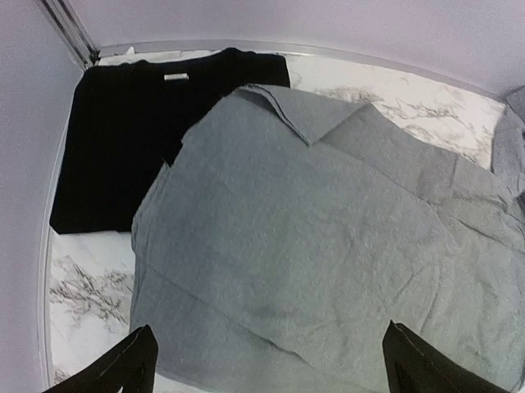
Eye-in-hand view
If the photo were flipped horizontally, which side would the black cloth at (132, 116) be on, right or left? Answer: right
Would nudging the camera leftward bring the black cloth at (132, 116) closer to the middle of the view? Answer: yes
